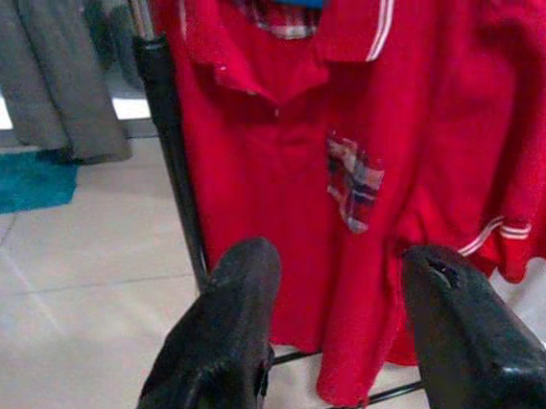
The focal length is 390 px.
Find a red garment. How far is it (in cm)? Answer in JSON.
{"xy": [389, 131], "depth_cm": 30.2}
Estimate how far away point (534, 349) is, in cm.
6.0
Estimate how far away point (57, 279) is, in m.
0.934
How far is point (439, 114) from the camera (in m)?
0.286
